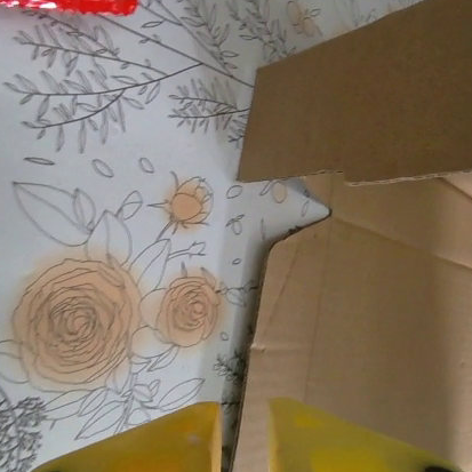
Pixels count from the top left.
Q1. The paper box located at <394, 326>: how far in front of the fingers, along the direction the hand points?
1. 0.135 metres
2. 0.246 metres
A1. 1

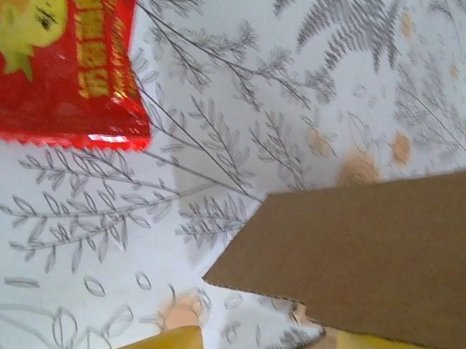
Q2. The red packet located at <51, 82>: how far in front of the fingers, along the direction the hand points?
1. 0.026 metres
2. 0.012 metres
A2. 1

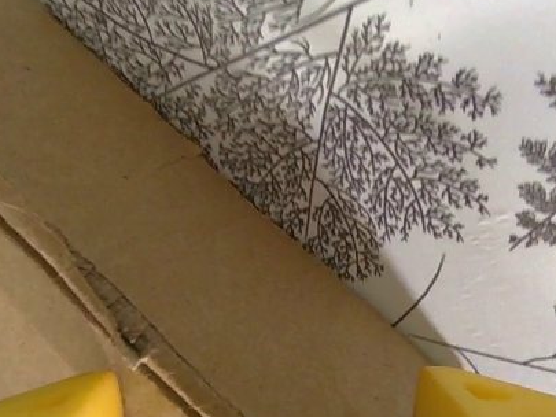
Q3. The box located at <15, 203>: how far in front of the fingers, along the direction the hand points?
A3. 0.010 metres

